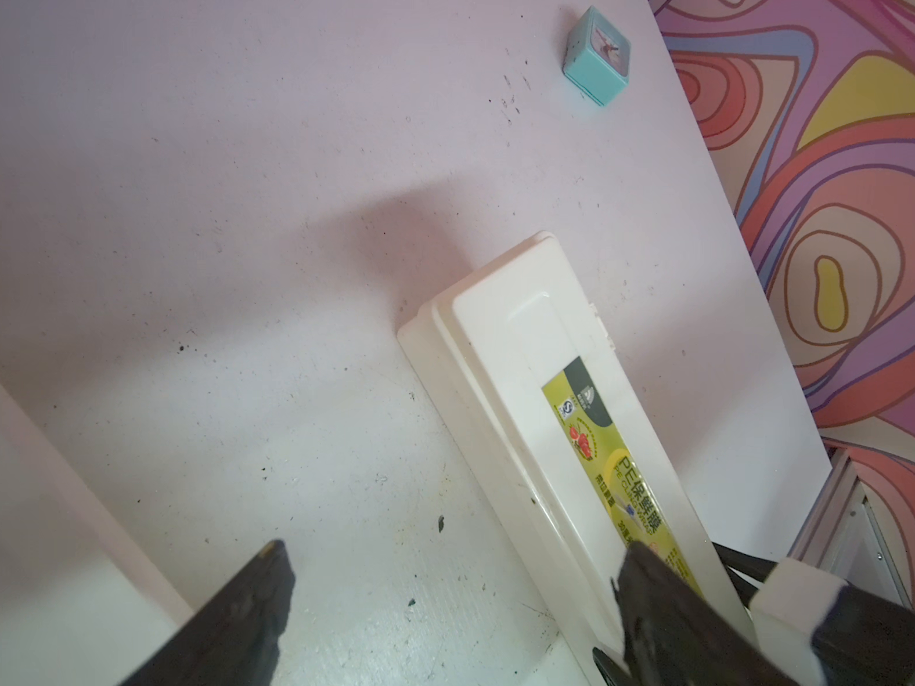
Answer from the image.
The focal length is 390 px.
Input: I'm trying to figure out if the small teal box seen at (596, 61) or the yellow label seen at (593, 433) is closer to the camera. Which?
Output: yellow label
